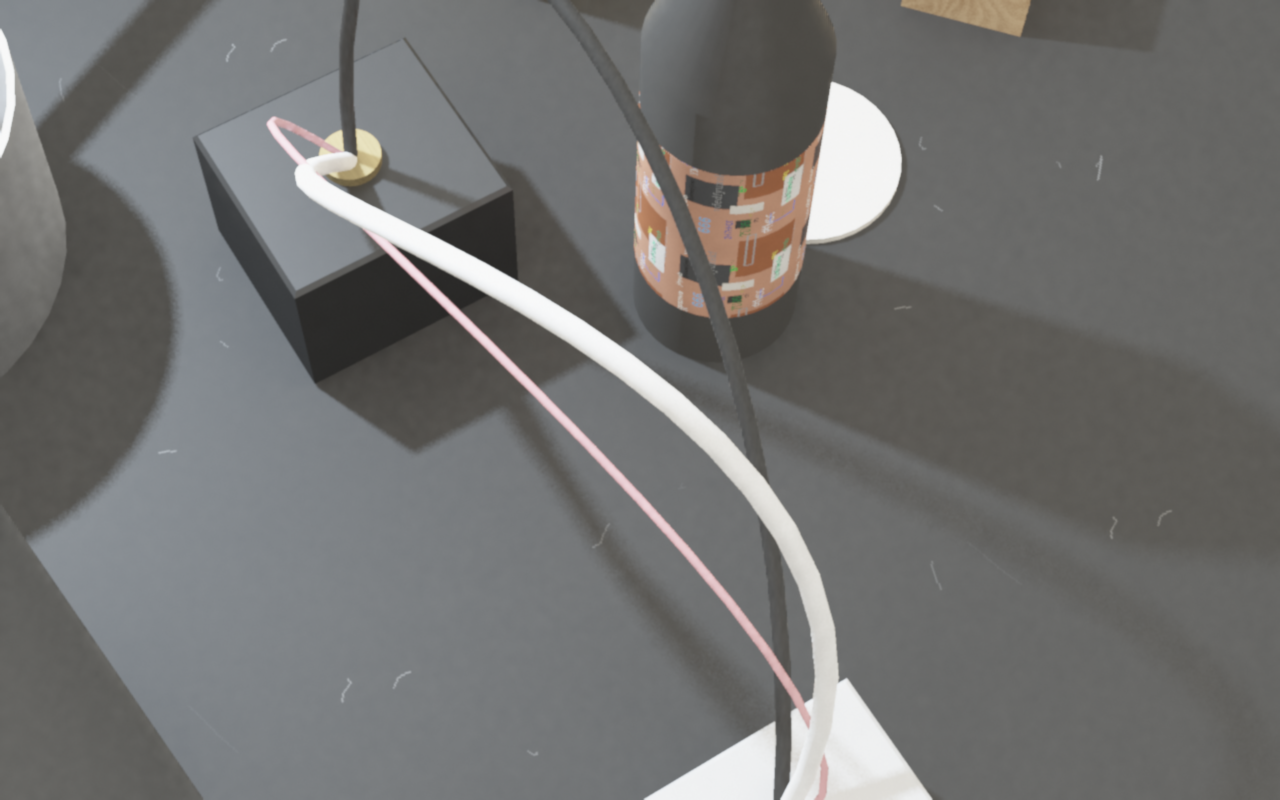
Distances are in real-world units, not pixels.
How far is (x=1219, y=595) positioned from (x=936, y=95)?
284mm

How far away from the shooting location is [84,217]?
3.315 feet

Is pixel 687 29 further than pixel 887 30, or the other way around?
pixel 887 30

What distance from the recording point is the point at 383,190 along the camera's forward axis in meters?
0.93

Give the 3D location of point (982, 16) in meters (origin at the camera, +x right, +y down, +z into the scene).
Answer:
(0.170, -0.190, 1.067)

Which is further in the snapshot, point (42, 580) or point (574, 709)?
point (574, 709)

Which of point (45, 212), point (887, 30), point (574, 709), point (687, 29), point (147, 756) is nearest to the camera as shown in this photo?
point (147, 756)

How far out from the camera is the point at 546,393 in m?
0.97

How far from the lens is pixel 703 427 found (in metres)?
0.66

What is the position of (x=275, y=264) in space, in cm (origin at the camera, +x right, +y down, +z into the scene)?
(-15.4, -5.7, 91.0)

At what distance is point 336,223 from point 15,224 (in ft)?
0.45

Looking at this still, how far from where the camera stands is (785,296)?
3.136 ft

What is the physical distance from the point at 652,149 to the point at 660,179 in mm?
11

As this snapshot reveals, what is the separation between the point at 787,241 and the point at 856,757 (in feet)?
0.72

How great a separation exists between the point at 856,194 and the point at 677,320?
0.12 metres

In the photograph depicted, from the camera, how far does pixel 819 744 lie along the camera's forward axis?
763 millimetres

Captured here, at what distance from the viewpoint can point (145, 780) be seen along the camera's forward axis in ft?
1.10

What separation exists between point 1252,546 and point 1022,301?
6.03 inches

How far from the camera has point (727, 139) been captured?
2.712 feet

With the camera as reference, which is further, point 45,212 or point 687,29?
point 45,212

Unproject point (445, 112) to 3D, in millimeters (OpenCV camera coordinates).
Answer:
(-85, -126, 947)

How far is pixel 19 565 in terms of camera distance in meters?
0.34

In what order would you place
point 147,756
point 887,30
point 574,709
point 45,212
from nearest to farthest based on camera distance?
point 147,756 < point 574,709 < point 45,212 < point 887,30
